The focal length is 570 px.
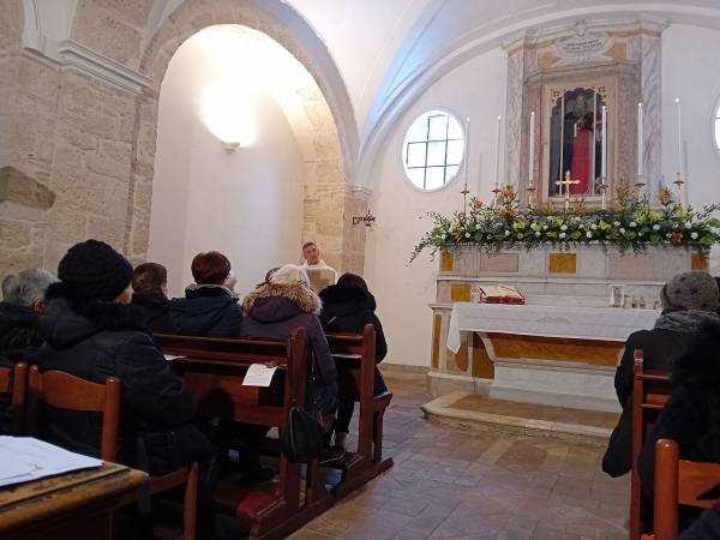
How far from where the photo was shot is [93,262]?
2.28m

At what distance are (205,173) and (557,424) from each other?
581cm

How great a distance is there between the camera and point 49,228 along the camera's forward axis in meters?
5.27

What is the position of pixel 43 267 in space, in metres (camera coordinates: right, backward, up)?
(-2.92, -5.29, 0.03)

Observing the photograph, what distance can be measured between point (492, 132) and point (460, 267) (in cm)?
379

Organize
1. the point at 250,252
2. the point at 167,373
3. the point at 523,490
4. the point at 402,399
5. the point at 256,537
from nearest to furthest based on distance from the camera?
the point at 167,373 < the point at 256,537 < the point at 523,490 < the point at 402,399 < the point at 250,252

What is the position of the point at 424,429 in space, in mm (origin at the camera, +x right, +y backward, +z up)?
(642, -5734, -1591)

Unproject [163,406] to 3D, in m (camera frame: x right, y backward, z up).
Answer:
(-0.80, -2.32, -0.55)

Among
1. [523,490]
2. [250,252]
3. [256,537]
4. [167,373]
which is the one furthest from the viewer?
[250,252]

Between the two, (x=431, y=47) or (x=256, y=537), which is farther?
(x=431, y=47)

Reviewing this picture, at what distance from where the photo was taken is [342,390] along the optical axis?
4.25m

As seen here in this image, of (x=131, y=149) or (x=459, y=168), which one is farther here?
(x=459, y=168)

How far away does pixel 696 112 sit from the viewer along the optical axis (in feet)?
30.0

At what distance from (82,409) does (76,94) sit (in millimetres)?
4287

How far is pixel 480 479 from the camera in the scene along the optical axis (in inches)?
165

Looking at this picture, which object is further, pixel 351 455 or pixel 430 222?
pixel 430 222

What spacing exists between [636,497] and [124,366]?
235cm

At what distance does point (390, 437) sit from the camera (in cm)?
537

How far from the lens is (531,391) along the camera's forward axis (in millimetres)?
6770

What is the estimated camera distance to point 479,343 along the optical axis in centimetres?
732

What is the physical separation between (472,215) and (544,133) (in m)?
3.11

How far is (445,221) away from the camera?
25.9 feet

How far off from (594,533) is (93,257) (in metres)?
3.05
